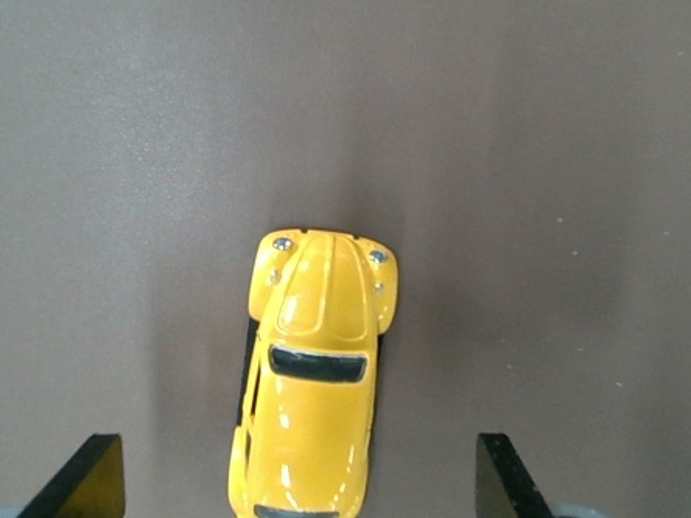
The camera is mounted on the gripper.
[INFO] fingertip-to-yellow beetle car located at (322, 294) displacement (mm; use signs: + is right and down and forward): (5, -38, 22)
